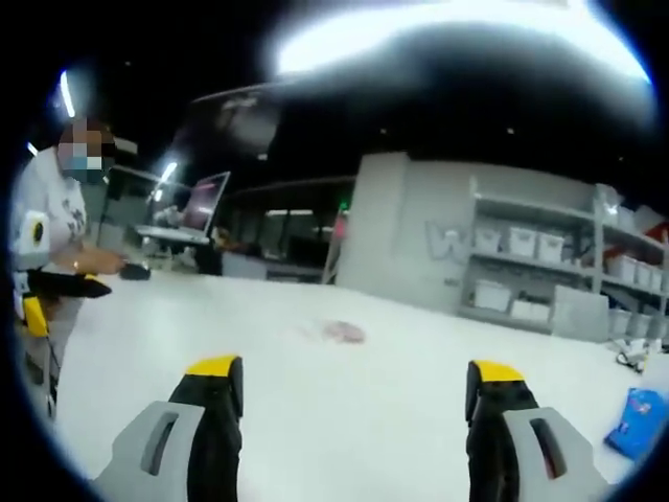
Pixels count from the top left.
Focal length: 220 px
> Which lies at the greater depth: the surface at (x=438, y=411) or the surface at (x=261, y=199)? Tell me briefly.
My answer is the surface at (x=261, y=199).
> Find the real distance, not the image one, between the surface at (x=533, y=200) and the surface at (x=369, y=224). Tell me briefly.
Best guess: 2.31 m.
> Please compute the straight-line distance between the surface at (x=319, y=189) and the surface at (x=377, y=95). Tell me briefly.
Just about 1.96 m.
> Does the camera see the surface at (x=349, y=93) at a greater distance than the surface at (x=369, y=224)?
No.
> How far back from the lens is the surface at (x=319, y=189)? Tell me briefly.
About 3.66 m from the camera.
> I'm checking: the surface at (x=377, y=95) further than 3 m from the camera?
No.
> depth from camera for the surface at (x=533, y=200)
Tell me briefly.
2.06 m.
